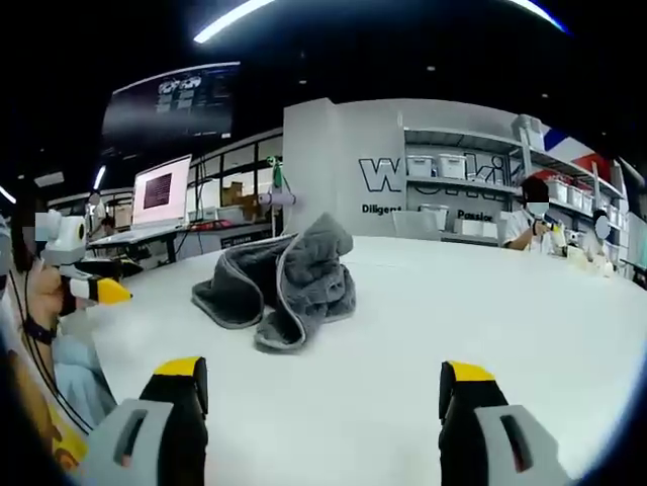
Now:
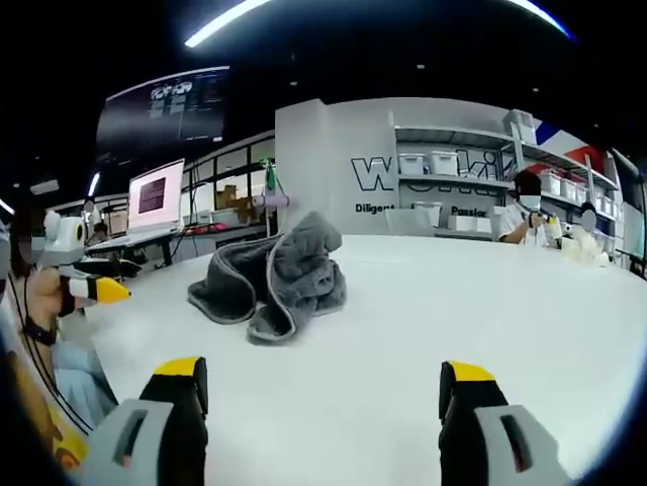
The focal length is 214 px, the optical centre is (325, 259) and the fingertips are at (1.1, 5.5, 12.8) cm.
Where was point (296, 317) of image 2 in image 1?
[306, 324]
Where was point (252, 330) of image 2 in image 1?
[259, 337]
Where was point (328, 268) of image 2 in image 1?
[339, 274]
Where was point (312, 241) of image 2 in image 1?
[324, 245]
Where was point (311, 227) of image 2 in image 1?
[323, 231]
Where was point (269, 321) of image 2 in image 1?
[278, 328]
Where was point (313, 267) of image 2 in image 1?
[325, 273]
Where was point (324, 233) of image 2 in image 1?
[336, 237]
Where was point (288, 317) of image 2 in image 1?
[298, 324]
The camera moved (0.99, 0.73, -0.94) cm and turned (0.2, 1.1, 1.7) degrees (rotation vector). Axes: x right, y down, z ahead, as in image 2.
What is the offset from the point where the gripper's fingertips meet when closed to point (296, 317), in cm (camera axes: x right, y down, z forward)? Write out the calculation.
Same point in image 1: (306, 324)
Lens distortion: small
With the camera's turn undone = (306, 324) rotated by (-0.2, -1.1, -1.7) degrees = (304, 326)
Shift in y = 326 - 317 = 9 px, too small to triangulate
Depth: about 23.8 cm
Right of the camera: about -3.3 cm
Down from the camera: about 6.6 cm
From the fingertips = (right, down, depth) - fingertips = (-3.3, 6.6, 23.8) - (1.1, 5.5, 12.8) = (-4.4, 1.1, 11.0) cm
Between the fingers? no
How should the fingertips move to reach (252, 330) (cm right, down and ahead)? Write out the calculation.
Same point in image 1: (259, 337)
Lens distortion: small
With the camera's turn undone = (259, 337) rotated by (-0.2, -1.1, -1.7) degrees = (257, 340)
Shift in y = 340 - 330 = 10 px
Pixels from centre = 340 - 259 = 81 px
Depth = (focal length * move down - pixels from centre * move ahead) / shift = (214 * 0.73 - 81 * (-0.94)) / 10 = (156.22 - (-76.14)) / 10 = 232.36 / 10 = 23.2 cm
Right of the camera: about -8.6 cm
Down from the camera: about 8.4 cm
From the fingertips = (right, down, depth) - fingertips = (-8.6, 8.4, 23.2) - (1.1, 5.5, 12.8) = (-9.7, 2.9, 10.4) cm
Between the fingers? no
